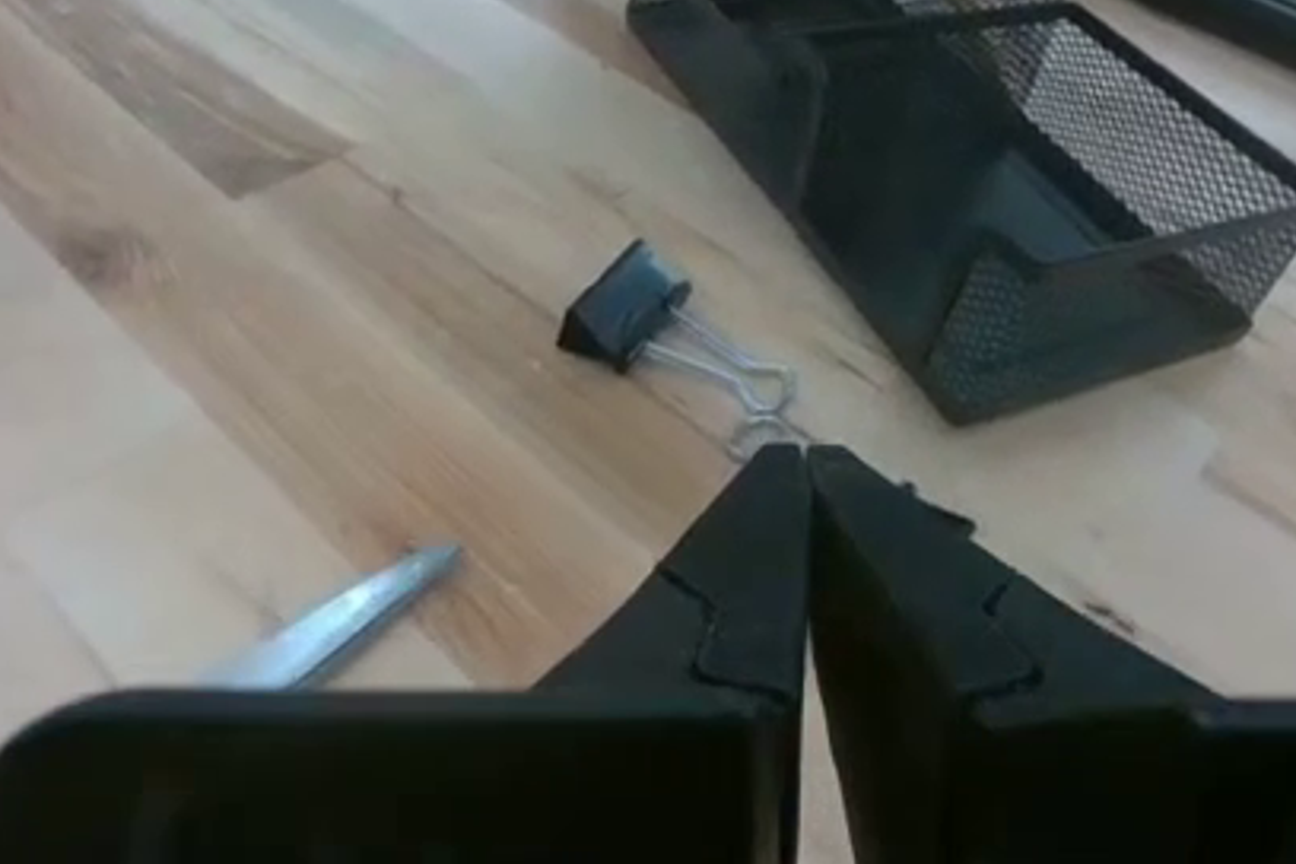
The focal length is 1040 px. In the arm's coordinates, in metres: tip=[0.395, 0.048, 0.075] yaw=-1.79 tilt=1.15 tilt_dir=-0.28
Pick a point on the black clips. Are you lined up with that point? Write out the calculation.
Black clips: at (630, 306)
Spot straight below the gripper: (684, 815)
Gap right in the picture ~ -0.017 m
Gap up in the picture ~ 0.116 m
Picture right, in the arm's axes = (cos(yaw), sin(yaw)) = (cos(-1.79), sin(-1.79)) = (-0.217, -0.976)
Picture up, in the arm's axes = (-sin(yaw), cos(yaw)) = (0.976, -0.217)
Move = gap right * picture right + gap up * picture up = -0.017 * (-0.217, -0.976) + 0.116 * (0.976, -0.217) = (0.117, -0.009) m
Goal = tip + move = (0.395, 0.048) + (0.117, -0.009) = (0.512, 0.039) m
Length of the move = sqrt(0.117**2 + (-0.009)**2) = 0.117 m
Lined up (within 0.02 m)? 0.117 >= 0.02, so no
